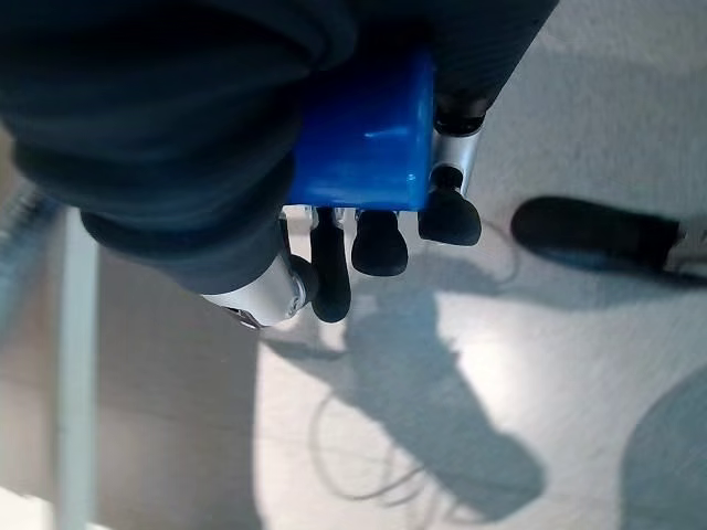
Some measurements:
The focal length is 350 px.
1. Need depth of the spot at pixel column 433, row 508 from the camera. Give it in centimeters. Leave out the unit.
46.6
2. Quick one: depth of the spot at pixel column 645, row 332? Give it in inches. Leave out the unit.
15.7
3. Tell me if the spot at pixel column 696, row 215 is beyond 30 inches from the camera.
Nope.
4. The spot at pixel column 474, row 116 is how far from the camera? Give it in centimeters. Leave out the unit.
11.3
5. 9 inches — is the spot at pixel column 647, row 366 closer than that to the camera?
Nope.
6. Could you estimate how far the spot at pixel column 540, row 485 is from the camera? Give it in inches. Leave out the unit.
17.0
